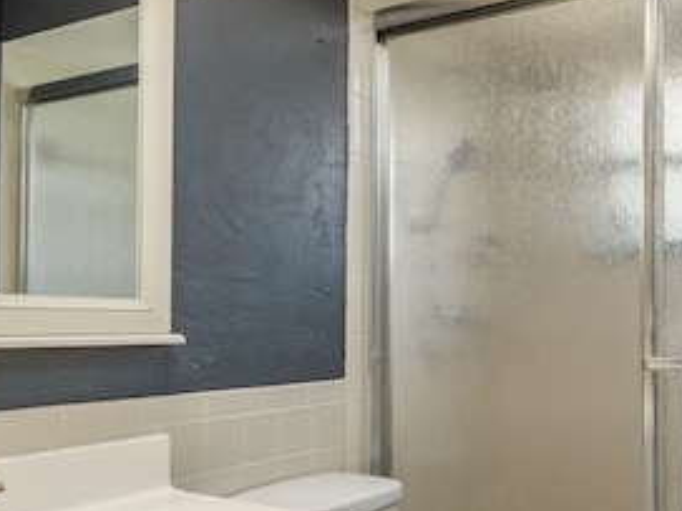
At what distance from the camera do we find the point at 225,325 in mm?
1620

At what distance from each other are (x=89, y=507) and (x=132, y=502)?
0.24ft

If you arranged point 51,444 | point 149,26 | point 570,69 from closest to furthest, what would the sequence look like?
point 51,444 < point 149,26 < point 570,69

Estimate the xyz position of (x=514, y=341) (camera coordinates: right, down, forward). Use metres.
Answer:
(0.45, 0.22, 1.82)

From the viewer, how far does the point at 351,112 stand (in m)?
2.03

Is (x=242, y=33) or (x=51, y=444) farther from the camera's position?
(x=242, y=33)

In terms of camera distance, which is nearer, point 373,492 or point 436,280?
point 373,492

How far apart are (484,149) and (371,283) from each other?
476 mm

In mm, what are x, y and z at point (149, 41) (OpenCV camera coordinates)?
(-347, -398, 1507)

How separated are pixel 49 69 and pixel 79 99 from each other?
66mm

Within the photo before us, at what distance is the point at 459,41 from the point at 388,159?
1.20 ft

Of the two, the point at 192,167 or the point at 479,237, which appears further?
the point at 479,237

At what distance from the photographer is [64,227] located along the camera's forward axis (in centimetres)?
136

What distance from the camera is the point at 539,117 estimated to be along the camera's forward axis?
6.01 ft

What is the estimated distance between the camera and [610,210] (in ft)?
5.54

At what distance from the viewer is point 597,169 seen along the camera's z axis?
172cm

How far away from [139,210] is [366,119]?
812 mm

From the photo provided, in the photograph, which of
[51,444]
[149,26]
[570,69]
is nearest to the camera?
[51,444]

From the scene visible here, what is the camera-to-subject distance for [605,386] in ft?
5.42

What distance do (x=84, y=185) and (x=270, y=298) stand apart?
19.5 inches

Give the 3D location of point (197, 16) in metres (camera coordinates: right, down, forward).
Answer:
(-0.28, -0.48, 1.61)

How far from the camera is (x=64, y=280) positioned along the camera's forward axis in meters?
1.35

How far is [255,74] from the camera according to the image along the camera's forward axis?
1.74 metres
